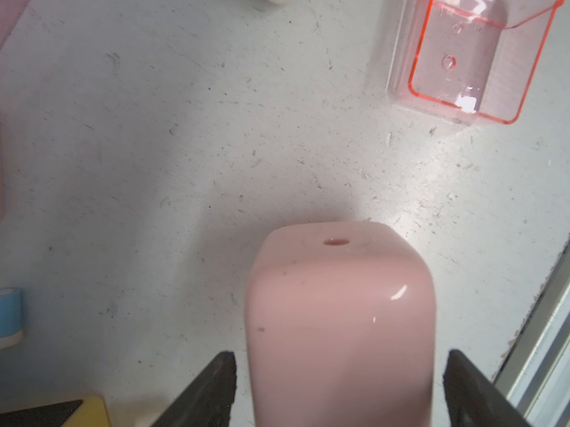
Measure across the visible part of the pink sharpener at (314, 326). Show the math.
Real size ~ 5.3 cm
Edge pixels: (245, 326), (435, 326)
Size in the image = 435 - 245 = 190 px
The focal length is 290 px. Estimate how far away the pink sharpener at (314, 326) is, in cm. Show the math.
Depth = focal length * real size / size in the image = 290 * 5.3 / 190 = 8.1 cm
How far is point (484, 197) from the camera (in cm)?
15.8
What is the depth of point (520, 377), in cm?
17.0
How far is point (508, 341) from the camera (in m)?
0.170
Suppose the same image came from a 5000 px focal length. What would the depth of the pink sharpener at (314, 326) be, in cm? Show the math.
Depth = focal length * real size / size in the image = 5000 * 5.3 / 190 = 139.5 cm
